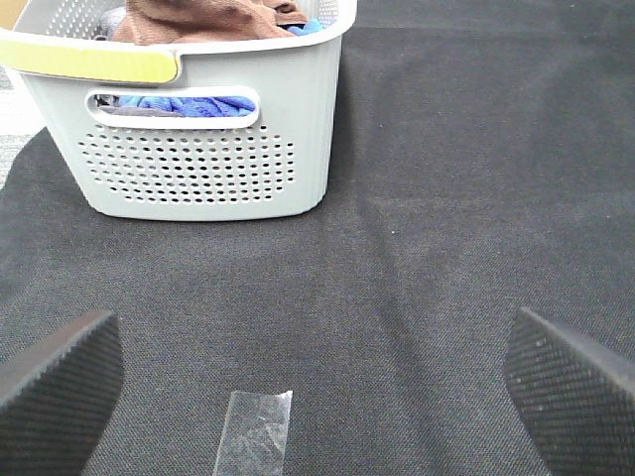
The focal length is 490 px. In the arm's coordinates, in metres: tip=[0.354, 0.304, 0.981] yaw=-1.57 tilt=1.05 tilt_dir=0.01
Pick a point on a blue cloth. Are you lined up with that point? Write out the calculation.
Blue cloth: at (232, 106)
Going straight down, the gripper lands: below the image
Gap right in the image ≈ -0.066 m
Gap up in the image ≈ 0.277 m
Image right, in the arm's axes = (cos(yaw), sin(yaw)) = (cos(-1.57), sin(-1.57)) = (0.001, -1.000)
Image up, in the arm's axes = (-sin(yaw), cos(yaw)) = (1.000, 0.001)
Move = gap right * image right + gap up * image up = -0.066 * (0.001, -1.000) + 0.277 * (1.000, 0.001) = (0.277, 0.066) m
Goal = tip + move = (0.354, 0.304) + (0.277, 0.066) = (0.631, 0.370) m
Length of the move = sqrt(0.277^2 + 0.066^2) = 0.285 m
Lined up (within 0.02 m)? 0.285 >= 0.02, so no
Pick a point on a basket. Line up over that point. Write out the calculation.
Basket: at (259, 164)
Going straight down, the gripper lands: below the image
Gap right in the image ≈ -0.043 m
Gap up in the image ≈ 0.241 m
Image right, in the arm's axes = (cos(yaw), sin(yaw)) = (cos(-1.57), sin(-1.57)) = (0.001, -1.000)
Image up, in the arm's axes = (-sin(yaw), cos(yaw)) = (1.000, 0.001)
Move = gap right * image right + gap up * image up = -0.043 * (0.001, -1.000) + 0.241 * (1.000, 0.001) = (0.241, 0.043) m
Goal = tip + move = (0.354, 0.304) + (0.241, 0.043) = (0.595, 0.347) m
Length of the move = sqrt(0.241^2 + 0.043^2) = 0.245 m
Lined up to begin with (within 0.02 m)? 0.245 >= 0.02, so no
